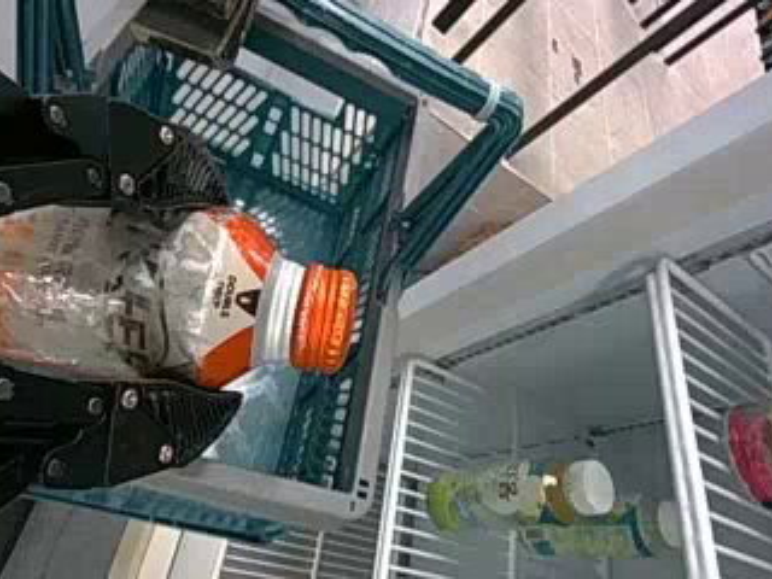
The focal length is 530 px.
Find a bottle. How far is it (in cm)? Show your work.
Location: (510, 495)
Edges: (516, 461), (524, 525)
Apparent size = √((524 − 516)² + (525 − 461)²) = 64 px
Actual size ≈ 5.2 cm
Depth = focal length × actual size ÷ apparent size = 530 × 5.2 ÷ 64 = 43.1 cm
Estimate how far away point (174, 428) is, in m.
0.160
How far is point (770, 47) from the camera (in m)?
3.882
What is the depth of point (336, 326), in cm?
19.3
